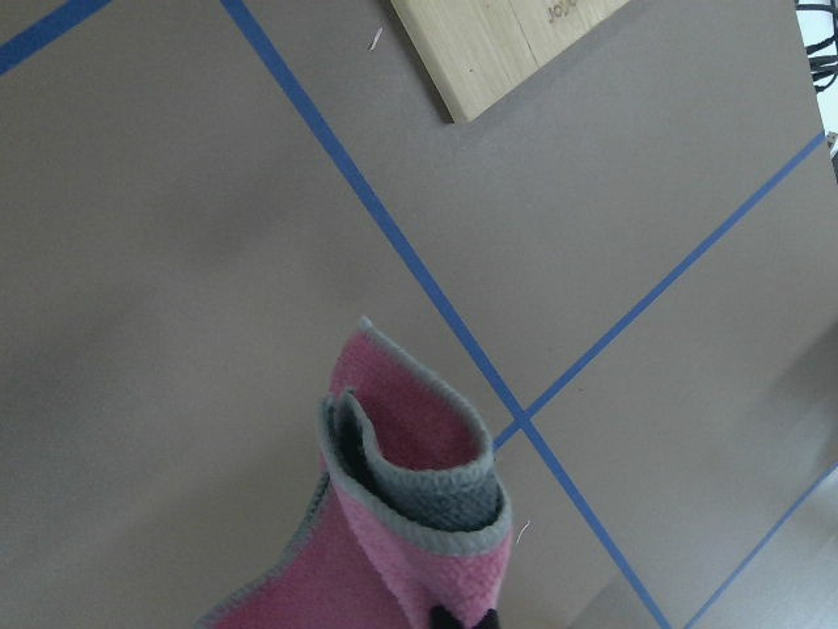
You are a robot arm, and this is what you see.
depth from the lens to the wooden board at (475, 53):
0.377 metres
